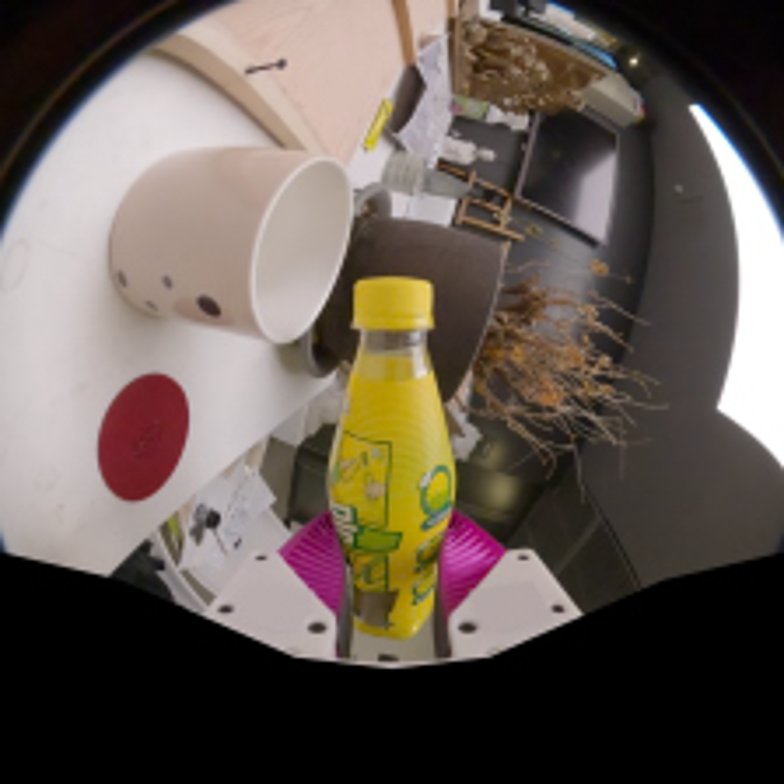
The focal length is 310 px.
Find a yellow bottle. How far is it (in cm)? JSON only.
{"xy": [390, 484], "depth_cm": 10.1}
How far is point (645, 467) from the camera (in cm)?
158.2
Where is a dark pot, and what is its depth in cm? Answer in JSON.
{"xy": [463, 271], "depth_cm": 28.9}
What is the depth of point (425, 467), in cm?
10.2
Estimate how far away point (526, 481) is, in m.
2.971
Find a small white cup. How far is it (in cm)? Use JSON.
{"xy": [246, 239], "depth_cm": 7.5}
